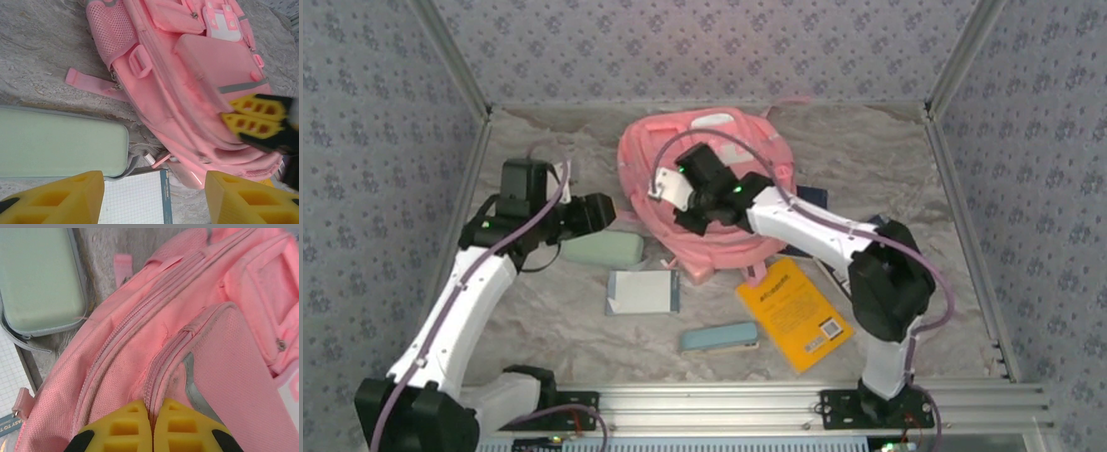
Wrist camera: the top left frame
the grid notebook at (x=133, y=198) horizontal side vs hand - Left
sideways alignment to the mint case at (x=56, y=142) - Left: 11.3 cm
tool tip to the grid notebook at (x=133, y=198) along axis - 12.2 cm
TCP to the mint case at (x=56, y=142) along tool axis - 10.4 cm
